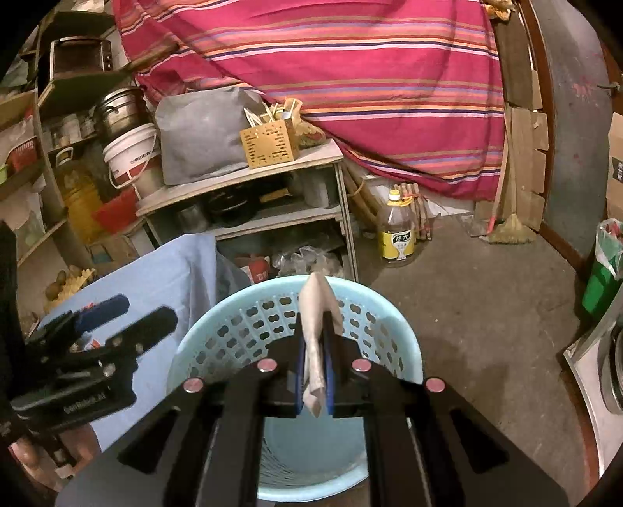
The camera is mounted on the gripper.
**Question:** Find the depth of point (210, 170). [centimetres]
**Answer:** 78.0cm

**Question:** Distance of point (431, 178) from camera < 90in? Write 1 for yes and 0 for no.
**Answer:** 1

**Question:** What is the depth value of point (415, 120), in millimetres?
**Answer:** 877mm

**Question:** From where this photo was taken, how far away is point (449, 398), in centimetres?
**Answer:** 5.6cm

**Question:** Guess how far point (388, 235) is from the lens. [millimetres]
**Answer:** 969mm

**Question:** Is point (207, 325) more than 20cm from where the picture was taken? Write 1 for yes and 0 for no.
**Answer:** 1

